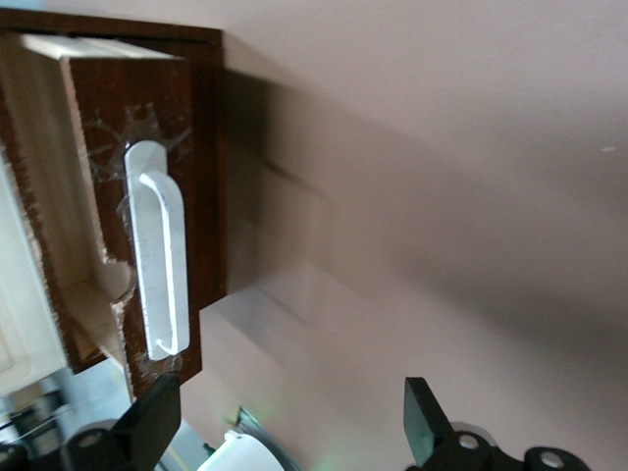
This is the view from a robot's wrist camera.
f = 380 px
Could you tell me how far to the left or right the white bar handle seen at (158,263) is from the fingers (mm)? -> Should be 112 mm left.
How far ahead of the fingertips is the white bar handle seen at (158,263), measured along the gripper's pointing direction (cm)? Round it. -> Roughly 14 cm.
